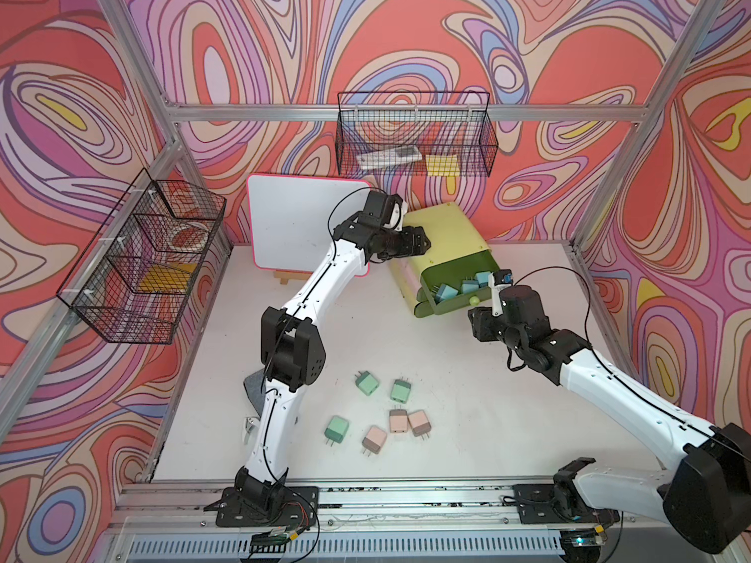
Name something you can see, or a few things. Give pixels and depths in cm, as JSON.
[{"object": "grey remote in back basket", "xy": [389, 157], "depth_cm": 90.5}, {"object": "pink framed whiteboard", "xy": [292, 221], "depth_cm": 104.1}, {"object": "yellow item in left basket", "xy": [157, 277], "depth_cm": 72.7}, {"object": "yellow sponge in back basket", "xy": [448, 164], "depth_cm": 92.8}]
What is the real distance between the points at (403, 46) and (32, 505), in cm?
109.3
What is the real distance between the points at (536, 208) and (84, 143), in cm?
114.4
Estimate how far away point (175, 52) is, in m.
0.818
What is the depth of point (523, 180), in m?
1.088
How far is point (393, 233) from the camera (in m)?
0.809
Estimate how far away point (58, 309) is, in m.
0.602
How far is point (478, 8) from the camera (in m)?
0.773
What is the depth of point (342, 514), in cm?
74.4
